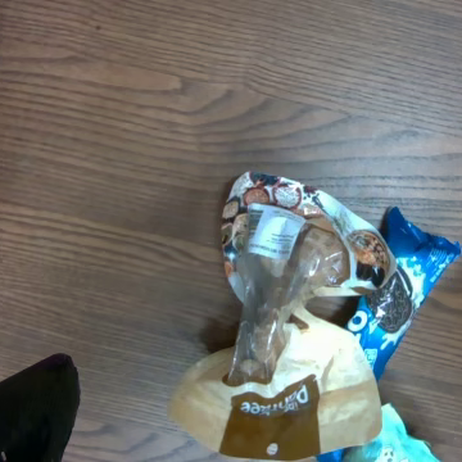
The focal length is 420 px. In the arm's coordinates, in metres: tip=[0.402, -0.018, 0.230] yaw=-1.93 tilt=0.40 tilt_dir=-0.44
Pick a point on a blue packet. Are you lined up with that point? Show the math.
Blue packet: pixel (425, 252)
Where the gripper would land: (280, 266)
Gap right in the picture ≈ 0.103 m
Gap up in the picture ≈ 0.009 m
Picture right, in the arm's axes = (cos(yaw), sin(yaw)) = (cos(-1.93), sin(-1.93)) = (-0.352, -0.936)
Picture up, in the arm's axes = (-sin(yaw), cos(yaw)) = (0.936, -0.352)
Move = gap right × picture right + gap up × picture up = 0.103 × (-0.352, -0.936) + 0.009 × (0.936, -0.352) = (-0.028, -0.100) m
New position = tip + move = (0.402, -0.018) + (-0.028, -0.100) = (0.374, -0.118) m
Distance to move = √((-0.028)² + (-0.100)²) = 0.104 m
Lined up (within 0.02 m)? 0.104 ≥ 0.02, so no
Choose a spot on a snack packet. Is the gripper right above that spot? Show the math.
Snack packet: pixel (273, 399)
Where the gripper would land: (280, 266)
Gap right in the picture ≈ -0.004 m
Gap up in the picture ≈ -0.094 m
Picture right, in the arm's axes = (cos(yaw), sin(yaw)) = (cos(-1.93), sin(-1.93)) = (-0.352, -0.936)
Picture up, in the arm's axes = (-sin(yaw), cos(yaw)) = (0.936, -0.352)
Move = gap right × picture right + gap up × picture up = -0.004 × (-0.352, -0.936) + (-0.094) × (0.936, -0.352) = (-0.087, 0.037) m
New position = tip + move = (0.402, -0.018) + (-0.087, 0.037) = (0.315, 0.019) m
Distance to move = √((-0.087)² + 0.037²) = 0.095 m
Lined up (within 0.02 m)? 0.095 ≥ 0.02, so no
